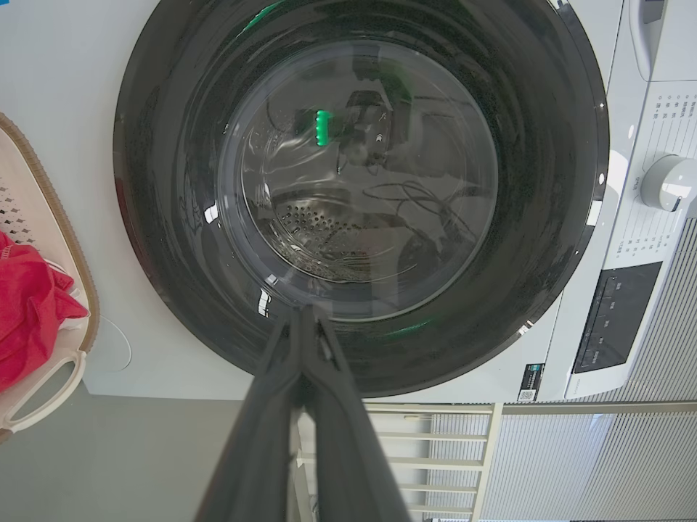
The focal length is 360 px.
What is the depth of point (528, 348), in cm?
41.3
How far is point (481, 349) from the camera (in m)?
0.37
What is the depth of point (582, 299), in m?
0.38
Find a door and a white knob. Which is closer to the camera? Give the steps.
Door: pixel (168, 240), depth ≈ 36.8 cm
White knob: pixel (670, 182), depth ≈ 31.2 cm
Compare the depths: 31.2 < 36.8
Answer: white knob
